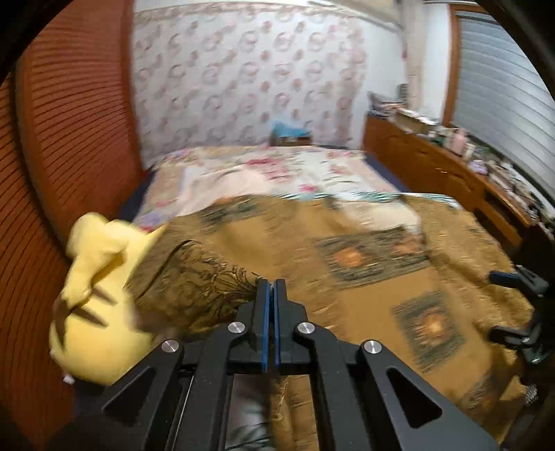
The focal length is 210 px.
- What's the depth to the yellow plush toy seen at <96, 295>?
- The yellow plush toy seen at <96, 295> sits about 11.4 inches away.
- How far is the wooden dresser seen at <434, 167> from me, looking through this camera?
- About 49.2 inches from the camera.
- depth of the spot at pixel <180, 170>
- The spot at pixel <180, 170> sits about 38.2 inches away.
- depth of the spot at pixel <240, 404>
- Around 5.4 inches.
